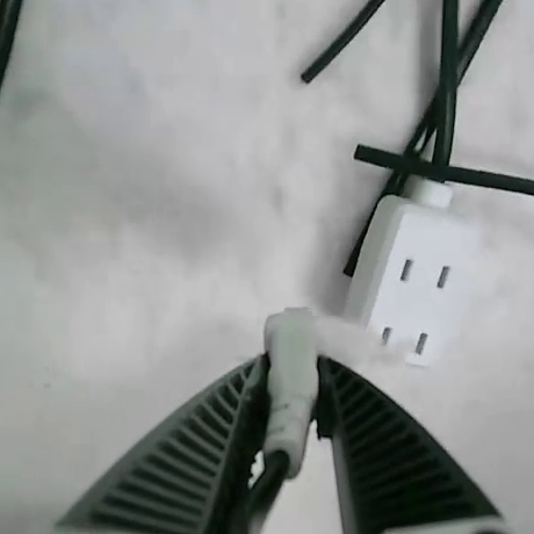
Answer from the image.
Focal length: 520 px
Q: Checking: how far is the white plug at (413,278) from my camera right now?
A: 16.9cm.
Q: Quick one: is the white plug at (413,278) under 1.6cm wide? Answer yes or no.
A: No.
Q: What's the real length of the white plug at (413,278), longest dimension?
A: 5.5cm.
